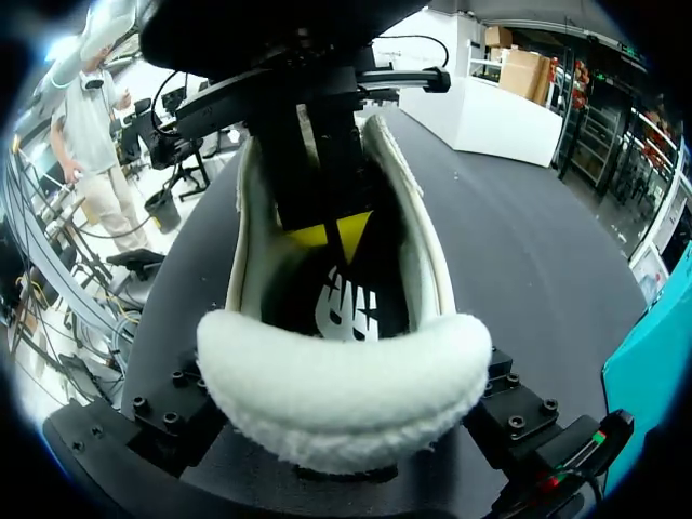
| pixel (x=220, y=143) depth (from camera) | 59 inches. |
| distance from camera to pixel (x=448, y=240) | 8 inches. |
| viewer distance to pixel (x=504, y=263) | 7 inches. |
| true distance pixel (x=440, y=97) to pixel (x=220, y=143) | 71 inches. |
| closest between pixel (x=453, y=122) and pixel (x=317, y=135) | Pixel (x=317, y=135). |
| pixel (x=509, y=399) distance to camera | 2 inches. |
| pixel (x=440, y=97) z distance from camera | 14 inches. |
